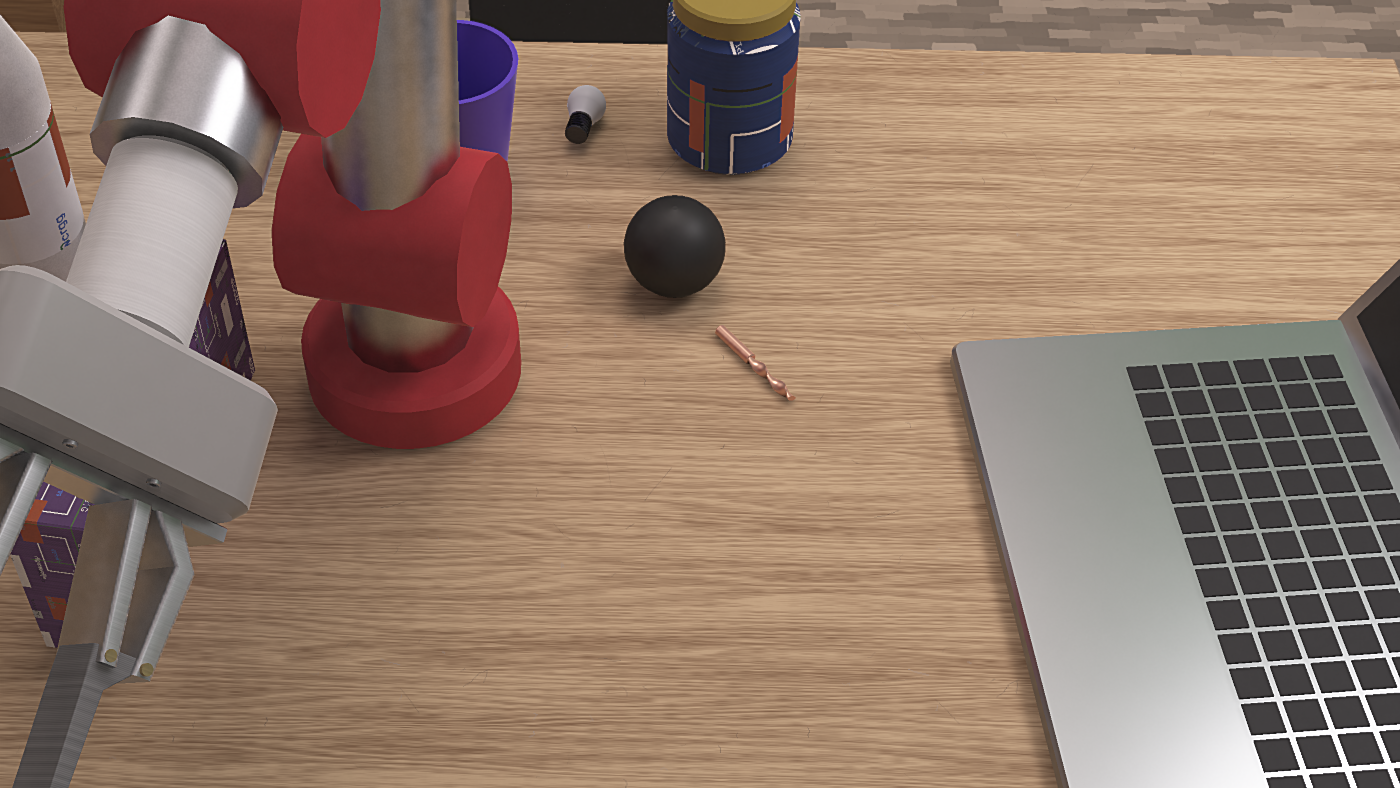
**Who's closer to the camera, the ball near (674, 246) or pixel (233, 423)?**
I'd say pixel (233, 423).

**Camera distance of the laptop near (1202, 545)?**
Looks like 36 inches.

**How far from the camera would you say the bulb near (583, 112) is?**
Around 44 inches.

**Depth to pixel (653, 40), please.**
99 inches, roughly.

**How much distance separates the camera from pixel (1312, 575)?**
About 36 inches.

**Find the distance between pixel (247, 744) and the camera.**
The camera is 33 inches from pixel (247, 744).

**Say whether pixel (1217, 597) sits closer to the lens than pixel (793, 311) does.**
Yes

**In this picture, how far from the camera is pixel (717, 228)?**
The depth is 40 inches.

